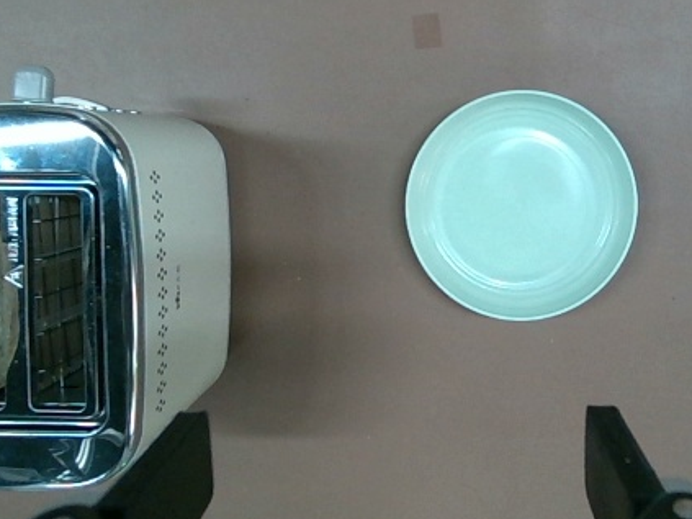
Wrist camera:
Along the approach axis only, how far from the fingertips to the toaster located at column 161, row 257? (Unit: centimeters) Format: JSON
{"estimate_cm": 26.1}
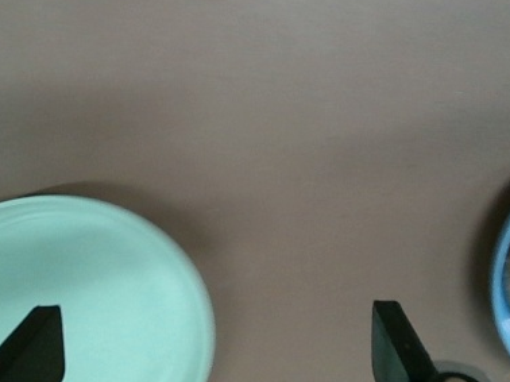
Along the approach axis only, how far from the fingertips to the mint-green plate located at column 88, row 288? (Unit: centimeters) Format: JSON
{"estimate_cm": 17.2}
